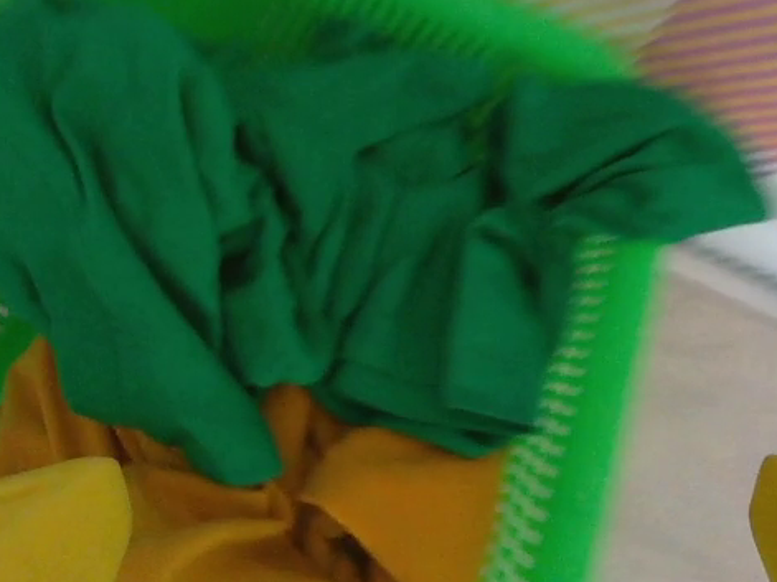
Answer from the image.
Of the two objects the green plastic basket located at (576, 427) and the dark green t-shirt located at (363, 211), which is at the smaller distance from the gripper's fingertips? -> the green plastic basket
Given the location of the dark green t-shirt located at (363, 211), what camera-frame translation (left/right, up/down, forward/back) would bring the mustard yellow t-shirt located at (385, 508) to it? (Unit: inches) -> 0.4 in left, 4.0 in up and 1.6 in forward
